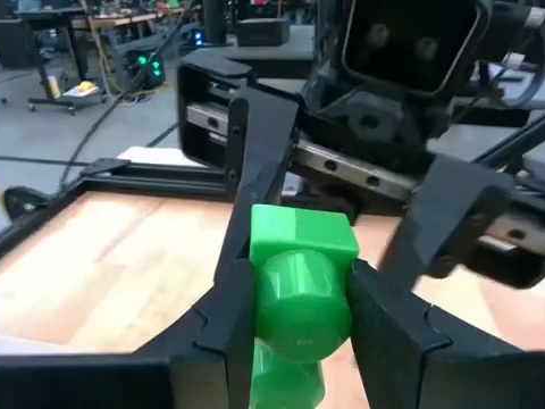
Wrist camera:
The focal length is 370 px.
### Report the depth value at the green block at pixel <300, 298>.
91 millimetres.

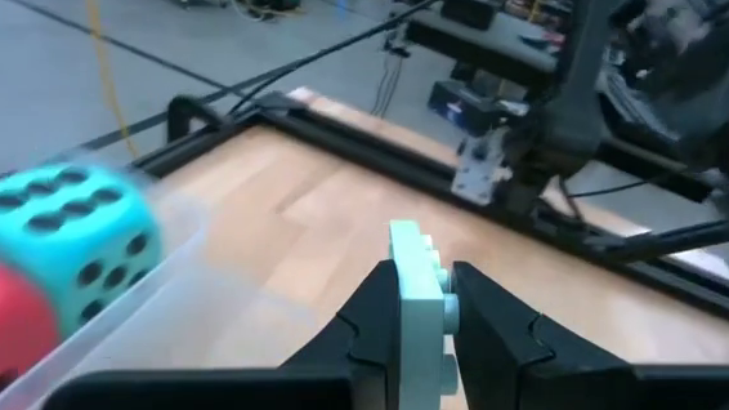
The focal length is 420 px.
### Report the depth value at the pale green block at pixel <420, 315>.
91 millimetres.

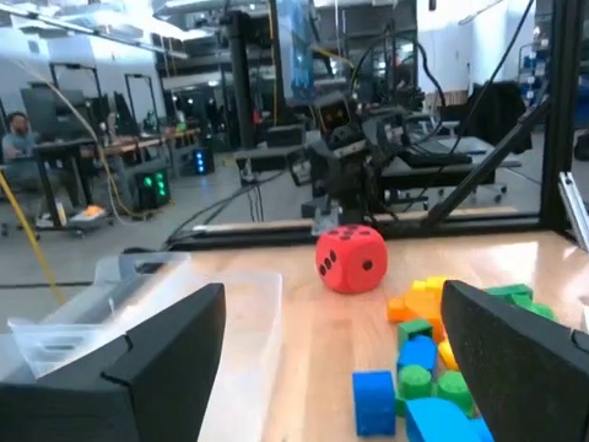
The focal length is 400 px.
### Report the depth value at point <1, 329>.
2337 millimetres.

